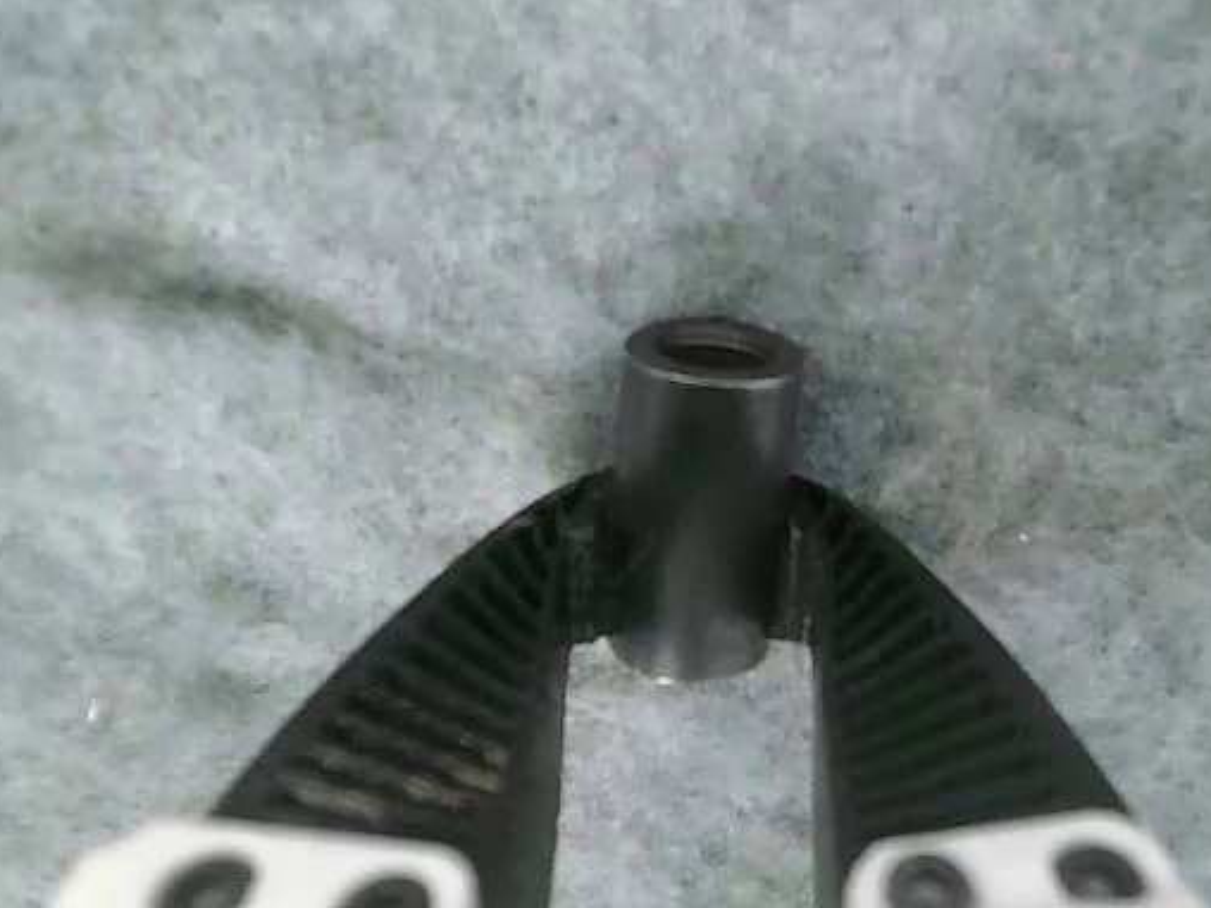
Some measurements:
Q: Please, the length of the upright dark sleeve?
A: 0.039 metres
Q: From this photo, how wide is the upright dark sleeve?
A: 0.017 metres
